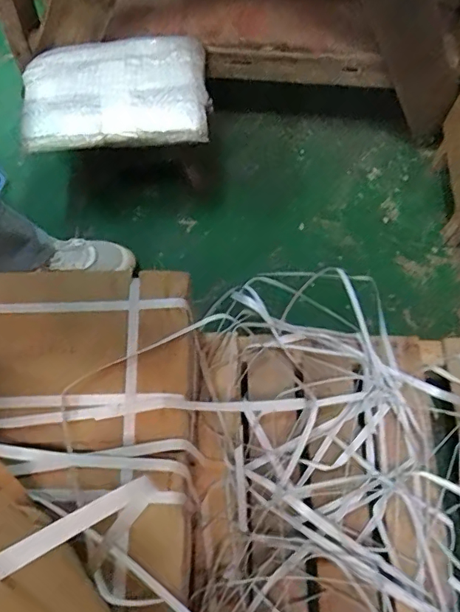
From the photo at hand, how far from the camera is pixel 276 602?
62.5 centimetres

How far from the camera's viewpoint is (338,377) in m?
0.730

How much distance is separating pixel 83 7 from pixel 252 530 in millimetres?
860

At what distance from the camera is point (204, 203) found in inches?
40.92

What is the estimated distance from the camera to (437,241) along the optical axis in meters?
1.003

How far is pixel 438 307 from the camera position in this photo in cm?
94.2

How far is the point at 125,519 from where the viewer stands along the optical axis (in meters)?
0.478

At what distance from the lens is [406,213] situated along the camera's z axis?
3.504 ft

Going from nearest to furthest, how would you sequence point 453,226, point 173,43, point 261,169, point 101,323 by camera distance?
point 101,323 → point 173,43 → point 453,226 → point 261,169

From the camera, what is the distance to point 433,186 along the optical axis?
104.9 cm

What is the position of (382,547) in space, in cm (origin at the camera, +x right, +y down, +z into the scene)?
(19.9, 31.5, 64.3)

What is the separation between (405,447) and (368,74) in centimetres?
73.2

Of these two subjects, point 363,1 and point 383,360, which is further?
point 363,1

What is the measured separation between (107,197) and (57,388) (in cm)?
60.8

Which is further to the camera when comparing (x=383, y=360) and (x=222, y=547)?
(x=383, y=360)

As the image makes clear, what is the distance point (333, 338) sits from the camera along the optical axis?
776 millimetres

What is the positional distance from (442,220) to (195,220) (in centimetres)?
50.6

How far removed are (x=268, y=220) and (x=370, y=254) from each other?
0.222m

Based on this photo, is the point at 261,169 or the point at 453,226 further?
the point at 261,169

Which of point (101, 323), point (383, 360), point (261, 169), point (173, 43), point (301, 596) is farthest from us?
point (261, 169)

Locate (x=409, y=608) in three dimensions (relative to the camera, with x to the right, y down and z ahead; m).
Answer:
(0.230, 0.389, 0.634)

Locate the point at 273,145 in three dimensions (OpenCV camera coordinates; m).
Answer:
(0.098, -0.361, 1.125)

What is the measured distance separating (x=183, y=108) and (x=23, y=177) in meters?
0.465
